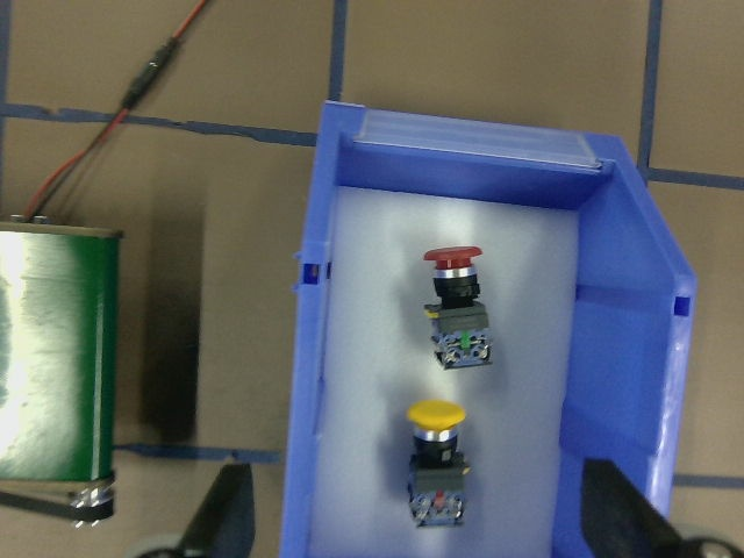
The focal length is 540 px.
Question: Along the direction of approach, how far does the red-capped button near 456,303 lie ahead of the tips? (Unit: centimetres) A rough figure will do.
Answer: Looks like 21cm.

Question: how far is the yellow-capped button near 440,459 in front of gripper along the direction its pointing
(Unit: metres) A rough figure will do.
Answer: Approx. 0.21m.

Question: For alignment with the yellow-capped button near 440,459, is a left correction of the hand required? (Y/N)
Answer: N

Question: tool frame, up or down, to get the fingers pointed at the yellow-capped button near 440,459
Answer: Move down.

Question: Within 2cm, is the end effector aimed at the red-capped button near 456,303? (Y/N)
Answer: N

